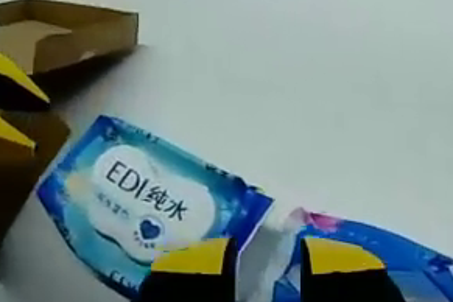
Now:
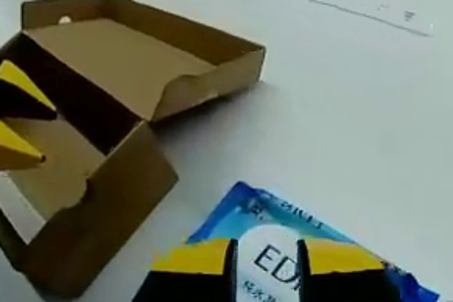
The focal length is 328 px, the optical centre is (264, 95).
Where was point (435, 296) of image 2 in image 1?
[269, 200]
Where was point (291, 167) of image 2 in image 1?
[158, 107]
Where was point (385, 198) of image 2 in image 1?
[239, 123]
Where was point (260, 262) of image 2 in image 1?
[110, 176]
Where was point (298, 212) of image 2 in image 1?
[146, 135]
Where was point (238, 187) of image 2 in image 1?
[100, 120]
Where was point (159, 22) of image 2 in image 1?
[64, 13]
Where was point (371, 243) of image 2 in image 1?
[224, 163]
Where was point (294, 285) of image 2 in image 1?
[136, 194]
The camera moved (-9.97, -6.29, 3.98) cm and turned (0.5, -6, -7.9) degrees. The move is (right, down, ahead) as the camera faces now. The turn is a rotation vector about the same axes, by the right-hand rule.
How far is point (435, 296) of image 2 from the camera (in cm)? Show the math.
Same point in image 1: (269, 200)
Lens distortion: too large to triangulate
Depth ≈ 16.9 cm
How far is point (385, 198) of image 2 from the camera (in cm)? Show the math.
Same point in image 1: (239, 123)
Lens distortion: too large to triangulate
Depth ≈ 26.2 cm
